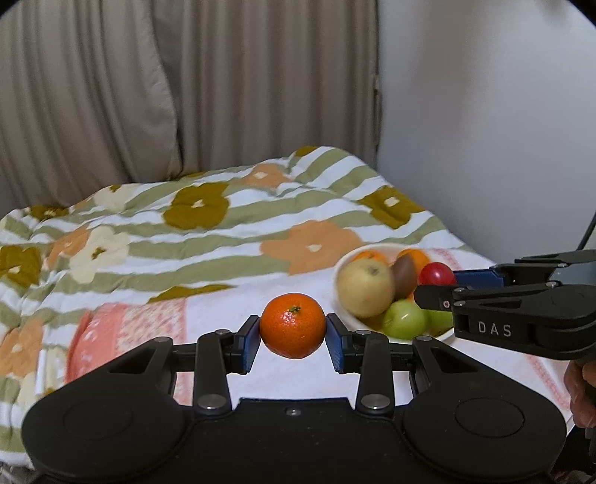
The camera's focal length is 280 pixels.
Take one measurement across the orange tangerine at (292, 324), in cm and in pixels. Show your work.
Physical size ≈ 3.4 cm
Edges: (289, 358), (296, 293)
Size in pixels = √((296 - 289)² + (358 - 293)²) = 65 px
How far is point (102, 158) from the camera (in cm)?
102.7
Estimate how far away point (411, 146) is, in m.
1.149
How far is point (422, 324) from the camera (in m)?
0.299
